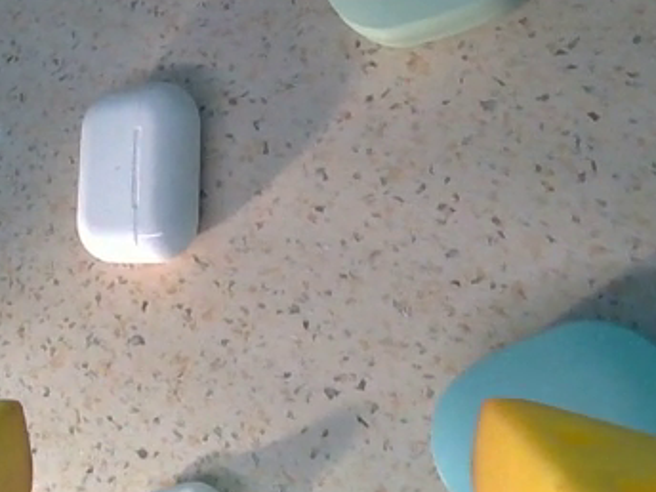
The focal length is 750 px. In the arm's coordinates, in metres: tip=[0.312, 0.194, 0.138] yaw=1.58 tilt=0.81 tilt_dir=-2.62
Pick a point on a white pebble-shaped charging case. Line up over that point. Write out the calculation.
White pebble-shaped charging case: pixel (142, 136)
Where the gripper would land: (445, 385)
Gap right in the picture ≈ -0.091 m
Gap up in the picture ≈ 0.076 m
Picture right, in the arm's axes = (cos(yaw), sin(yaw)) = (cos(1.58), sin(1.58)) = (-0.009, 1.000)
Picture up, in the arm's axes = (-sin(yaw), cos(yaw)) = (-1.000, -0.009)
Move = gap right × picture right + gap up × picture up = -0.091 × (-0.009, 1.000) + 0.076 × (-1.000, -0.009) = (-0.075, -0.092) m
Target = tip + move = (0.312, 0.194) + (-0.075, -0.092) = (0.237, 0.102) m
Length of the move = √((-0.075)² + (-0.092)²) = 0.119 m
Lined up already (within 0.02 m)? 0.119 ≥ 0.02, so no
